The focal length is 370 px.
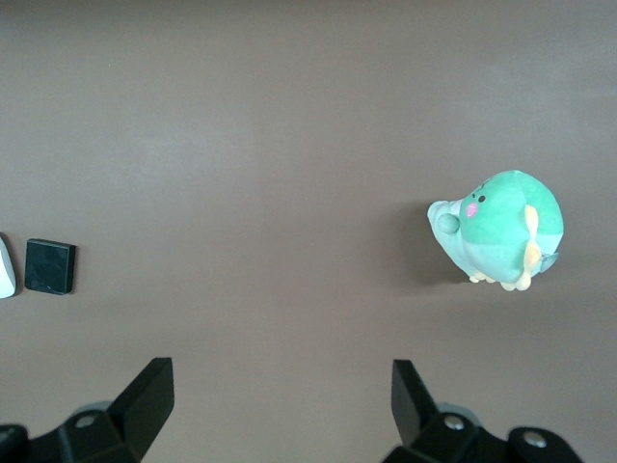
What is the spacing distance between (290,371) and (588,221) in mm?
513

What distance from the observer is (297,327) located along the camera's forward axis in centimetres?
60.2

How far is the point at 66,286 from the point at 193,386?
0.27 meters

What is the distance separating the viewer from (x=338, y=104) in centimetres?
55.7

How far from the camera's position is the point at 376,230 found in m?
0.57

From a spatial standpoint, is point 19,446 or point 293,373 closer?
point 19,446

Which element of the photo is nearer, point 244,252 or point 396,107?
point 396,107

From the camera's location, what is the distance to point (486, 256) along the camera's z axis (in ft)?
1.36

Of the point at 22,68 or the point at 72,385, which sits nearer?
the point at 22,68

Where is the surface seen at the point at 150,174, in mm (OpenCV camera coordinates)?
(-254, -94, 591)

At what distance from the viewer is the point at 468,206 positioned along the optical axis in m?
0.43

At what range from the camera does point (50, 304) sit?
629mm

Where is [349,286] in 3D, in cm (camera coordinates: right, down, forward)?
(6.1, 8.5, 58.8)

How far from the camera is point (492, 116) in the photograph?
543mm

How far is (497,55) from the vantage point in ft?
1.75

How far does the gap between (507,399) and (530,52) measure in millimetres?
528

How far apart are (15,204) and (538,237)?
0.76 metres

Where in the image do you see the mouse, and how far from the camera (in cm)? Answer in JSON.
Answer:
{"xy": [7, 267], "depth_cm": 61.5}
